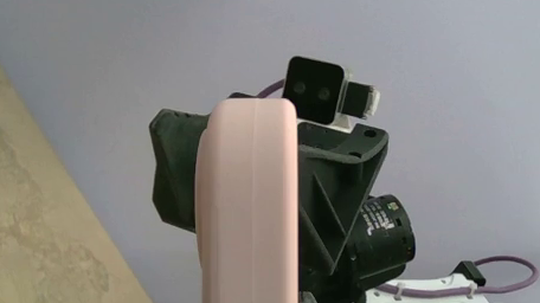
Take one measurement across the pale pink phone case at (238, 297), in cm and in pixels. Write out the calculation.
Physical span ≈ 1.3 cm
Edges: (203, 297), (296, 297)
Span in pixels = 296 - 203 = 93 px
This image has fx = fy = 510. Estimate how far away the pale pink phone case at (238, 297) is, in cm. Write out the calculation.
Depth = focal length × physical span / span in pixels = 510 × 1.3 / 93 = 7.1 cm
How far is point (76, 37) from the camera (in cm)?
77.8
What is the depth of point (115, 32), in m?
0.777
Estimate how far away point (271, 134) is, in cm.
7.7
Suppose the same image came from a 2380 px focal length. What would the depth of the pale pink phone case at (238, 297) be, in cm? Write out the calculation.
Depth = focal length × physical span / span in pixels = 2380 × 1.3 / 93 = 33.3 cm
